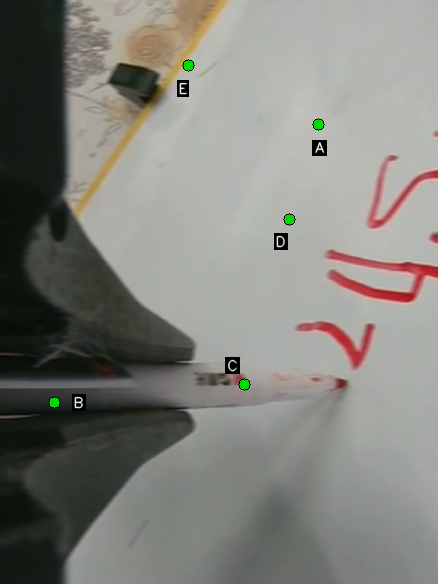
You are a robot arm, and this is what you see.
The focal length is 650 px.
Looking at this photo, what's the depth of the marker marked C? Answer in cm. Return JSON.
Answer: {"value_cm": 15}
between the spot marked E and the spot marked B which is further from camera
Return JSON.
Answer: {"value": "spot marked E"}
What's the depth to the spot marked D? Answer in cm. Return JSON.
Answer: {"value_cm": 24}
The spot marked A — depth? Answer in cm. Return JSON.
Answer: {"value_cm": 26}
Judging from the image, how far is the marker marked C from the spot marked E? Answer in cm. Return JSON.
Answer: {"value_cm": 26}
